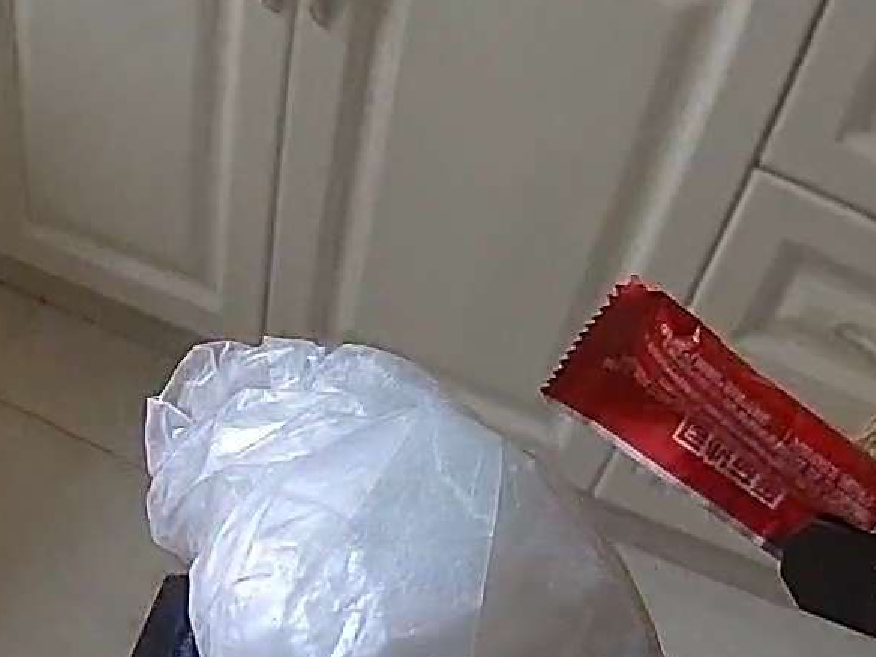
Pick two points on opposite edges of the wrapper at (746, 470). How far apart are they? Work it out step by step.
Actual size ≈ 2.4 cm
Edge pixels: (716, 514), (796, 399)
Size in the image = √((796 − 716)² + (514 − 399)²) = 140 px
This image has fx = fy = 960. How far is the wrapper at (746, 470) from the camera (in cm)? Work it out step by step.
Depth = focal length × actual size ÷ size in the image = 960 × 2.4 ÷ 140 = 16.5 cm
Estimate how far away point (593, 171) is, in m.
0.791
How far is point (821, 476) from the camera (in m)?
0.147
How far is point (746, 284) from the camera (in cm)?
80.1
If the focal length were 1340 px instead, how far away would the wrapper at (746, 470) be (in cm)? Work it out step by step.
Depth = focal length × actual size ÷ size in the image = 1340 × 2.4 ÷ 140 = 23.0 cm
